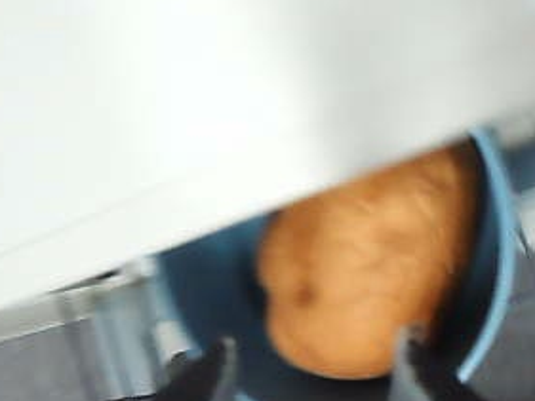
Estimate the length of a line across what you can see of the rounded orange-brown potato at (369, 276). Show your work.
Actual span ≈ 6.7 cm
Edge pixels: (267, 314), (471, 240)
Span in the image = sqrt((471 - 267)^2 + (314 - 240)^2) = 217 px
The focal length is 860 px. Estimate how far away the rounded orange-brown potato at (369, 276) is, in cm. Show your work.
Depth = focal length * actual span / span in the image = 860 * 6.7 / 217 = 26.6 cm
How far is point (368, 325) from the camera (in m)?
0.25
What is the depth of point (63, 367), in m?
0.49
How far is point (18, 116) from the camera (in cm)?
21.1
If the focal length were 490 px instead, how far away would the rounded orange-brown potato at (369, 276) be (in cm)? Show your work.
Depth = focal length * actual span / span in the image = 490 * 6.7 / 217 = 15.1 cm
